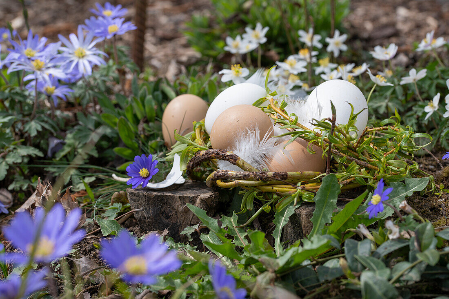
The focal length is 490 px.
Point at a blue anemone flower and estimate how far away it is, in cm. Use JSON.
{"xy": [139, 257], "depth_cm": 28.3}
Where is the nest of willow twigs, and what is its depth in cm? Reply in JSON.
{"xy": [334, 145], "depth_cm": 36.7}
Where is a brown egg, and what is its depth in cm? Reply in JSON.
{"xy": [238, 125], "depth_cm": 38.2}
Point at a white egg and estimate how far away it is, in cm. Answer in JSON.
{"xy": [232, 101], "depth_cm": 41.7}
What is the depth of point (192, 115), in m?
0.463
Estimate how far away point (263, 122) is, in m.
0.387
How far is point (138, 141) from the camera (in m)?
0.513
